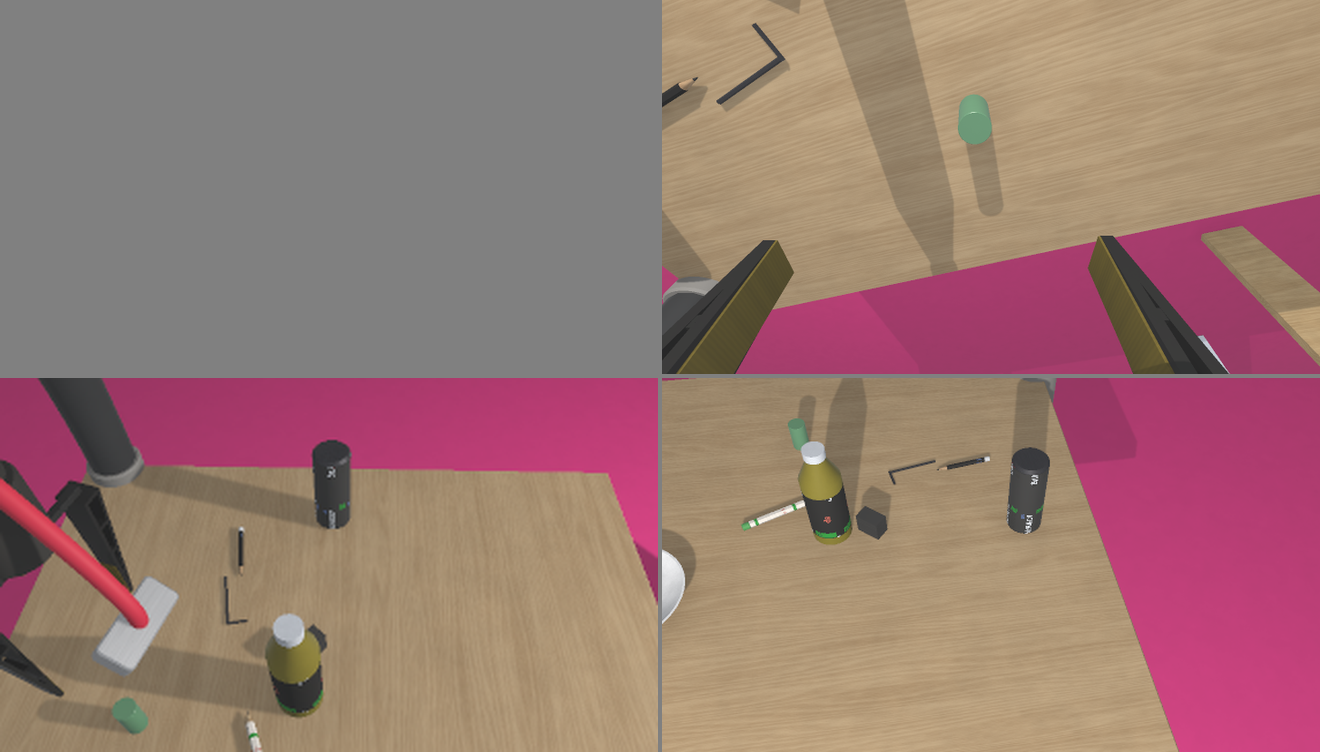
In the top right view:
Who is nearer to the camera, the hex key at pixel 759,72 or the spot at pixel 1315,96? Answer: the hex key at pixel 759,72
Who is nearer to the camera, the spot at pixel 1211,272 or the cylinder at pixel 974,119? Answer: the cylinder at pixel 974,119
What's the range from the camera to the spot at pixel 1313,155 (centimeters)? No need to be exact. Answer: 33 centimeters
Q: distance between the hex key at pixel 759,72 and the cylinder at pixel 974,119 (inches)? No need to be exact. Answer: 7 inches
